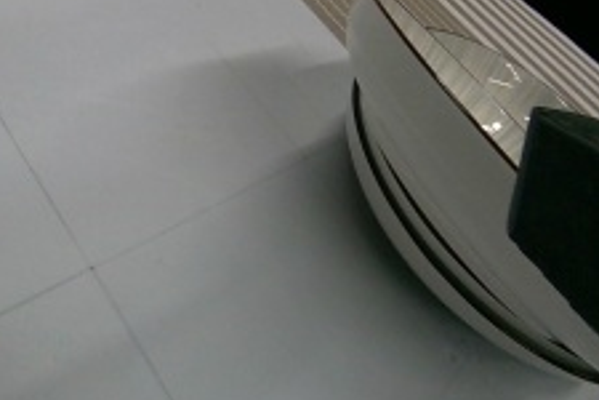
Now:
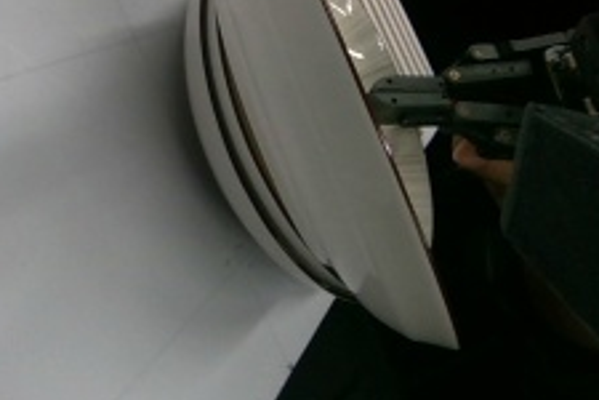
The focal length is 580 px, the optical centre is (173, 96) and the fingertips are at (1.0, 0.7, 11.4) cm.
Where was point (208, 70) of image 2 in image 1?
[376, 171]
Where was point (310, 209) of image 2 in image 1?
[501, 276]
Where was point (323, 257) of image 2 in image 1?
[543, 330]
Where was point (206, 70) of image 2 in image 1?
[374, 171]
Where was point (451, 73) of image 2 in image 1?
out of view
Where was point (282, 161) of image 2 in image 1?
[461, 233]
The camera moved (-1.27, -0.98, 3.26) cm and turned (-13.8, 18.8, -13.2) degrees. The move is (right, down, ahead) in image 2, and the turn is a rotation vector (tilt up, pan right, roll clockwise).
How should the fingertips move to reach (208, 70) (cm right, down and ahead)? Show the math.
Match in image 1: (376, 171)
Lens distortion: small
With the camera's turn undone = (376, 171) rotated by (13.8, -18.8, 13.2) degrees = (173, 51)
Disparity in x = 173 - 208 = -35 px
Pixels from centre = 173 - 173 = 0 px
Depth = (focal length * move right - pixels from centre * move ahead) / disparity = (580 * (-1.27) - 0 * 3.26) / (-35) = (-736.6 - 0) / (-35) = -736.6 / (-35) = 21.0 cm
Right of the camera = (x - centre x) * depth / focal length = (208 - 173) * 21.0 / 580 = 1.3 cm
Down from the camera = (y - centre y) * depth / focal length = (70 - 96) * 21.0 / 580 = -0.9 cm
From the fingertips = (right, down, depth) - fingertips = (1.3, -0.9, 21.0) - (1.0, 0.7, 11.4) = (0.3, -1.6, 9.6) cm
If I closed now, would that point be between the fingertips? no
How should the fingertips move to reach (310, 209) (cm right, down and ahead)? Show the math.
Match in image 1: (501, 276)
Lens distortion: small
With the camera's turn undone = (501, 276) rotated by (13.8, -18.8, 13.2) degrees = (248, 159)
Disparity in x = 248 - 310 = -62 px
Pixels from centre = 248 - 173 = 75 px
Depth = (focal length * move right - pixels from centre * move ahead) / disparity = (580 * (-1.27) - 75 * 3.26) / (-62) = (-736.6 - 244.5) / (-62) = -981.1 / (-62) = 15.8 cm
Right of the camera = (x - centre x) * depth / focal length = (310 - 173) * 15.8 / 580 = 3.7 cm
Down from the camera = (y - centre y) * depth / focal length = (209 - 96) * 15.8 / 580 = 3.1 cm
From the fingertips = (right, down, depth) - fingertips = (3.7, 3.1, 15.8) - (1.0, 0.7, 11.4) = (2.7, 2.4, 4.4) cm
If I closed now, would that point be between the fingertips? no
